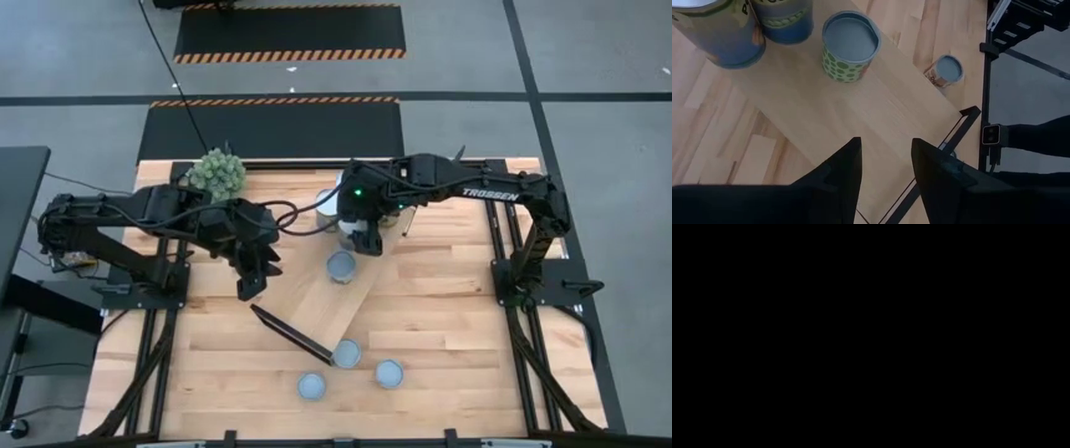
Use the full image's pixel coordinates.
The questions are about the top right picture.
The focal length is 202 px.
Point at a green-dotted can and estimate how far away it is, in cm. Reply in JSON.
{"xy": [849, 46], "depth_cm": 21.9}
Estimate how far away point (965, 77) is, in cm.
50.6
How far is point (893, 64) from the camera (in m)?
0.290
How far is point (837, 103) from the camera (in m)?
0.255
